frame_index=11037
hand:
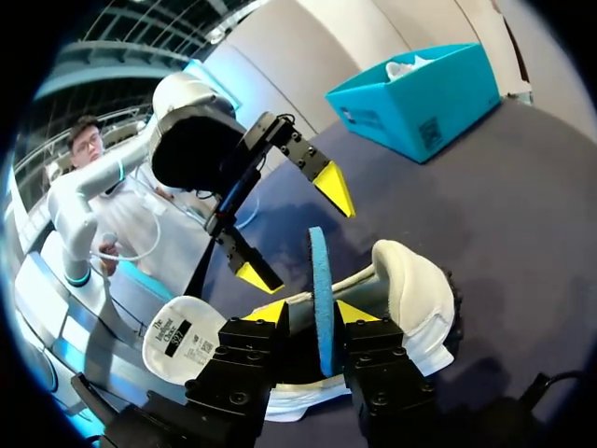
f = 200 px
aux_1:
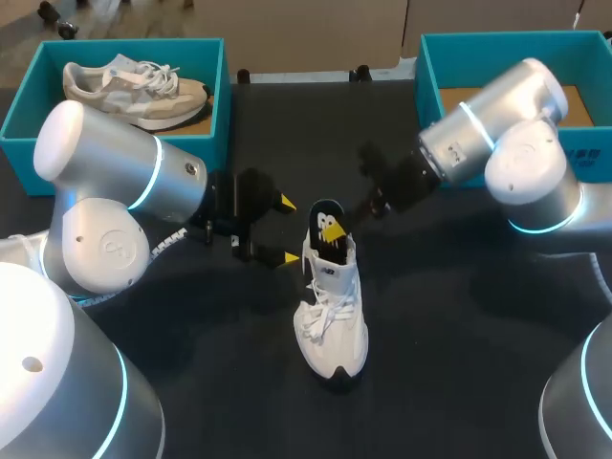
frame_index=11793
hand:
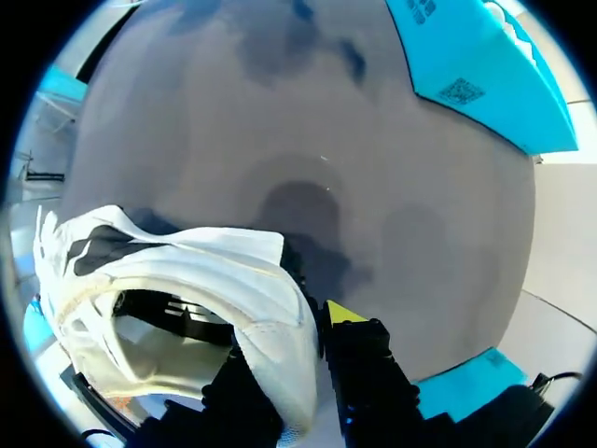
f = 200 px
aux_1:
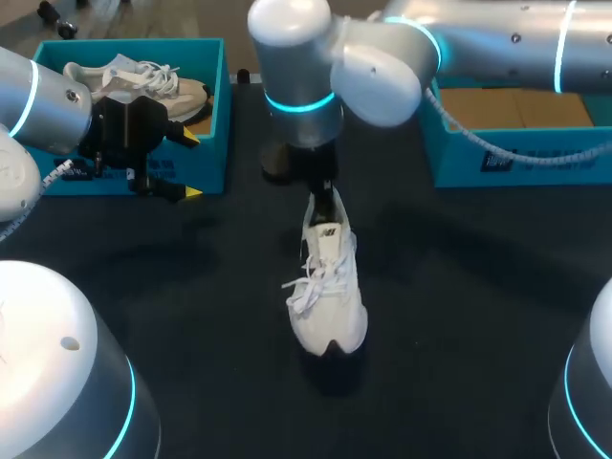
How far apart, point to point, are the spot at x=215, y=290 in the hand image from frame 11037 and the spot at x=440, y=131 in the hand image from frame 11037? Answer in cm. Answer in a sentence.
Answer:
It's about 61.5 centimetres.
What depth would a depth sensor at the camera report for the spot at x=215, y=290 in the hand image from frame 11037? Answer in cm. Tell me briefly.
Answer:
46.9 centimetres.
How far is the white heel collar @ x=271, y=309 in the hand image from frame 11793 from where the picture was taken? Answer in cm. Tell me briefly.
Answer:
Close to 7.4 centimetres.
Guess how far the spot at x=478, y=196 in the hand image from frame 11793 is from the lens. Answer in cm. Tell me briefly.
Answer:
Around 17.8 centimetres.
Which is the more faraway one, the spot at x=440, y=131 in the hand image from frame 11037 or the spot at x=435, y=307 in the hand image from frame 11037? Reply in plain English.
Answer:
The spot at x=440, y=131 in the hand image from frame 11037, by depth.
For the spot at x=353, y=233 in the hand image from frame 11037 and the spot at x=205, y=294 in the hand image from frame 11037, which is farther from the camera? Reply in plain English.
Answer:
Farther: the spot at x=205, y=294 in the hand image from frame 11037
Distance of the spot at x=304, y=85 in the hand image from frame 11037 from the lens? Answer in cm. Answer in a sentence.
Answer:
That's 137.4 centimetres.
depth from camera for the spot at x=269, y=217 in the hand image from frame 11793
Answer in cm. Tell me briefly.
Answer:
17.1 centimetres from the camera.
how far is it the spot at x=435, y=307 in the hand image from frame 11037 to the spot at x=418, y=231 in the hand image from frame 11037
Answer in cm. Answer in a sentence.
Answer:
My estimate is 15.5 centimetres.
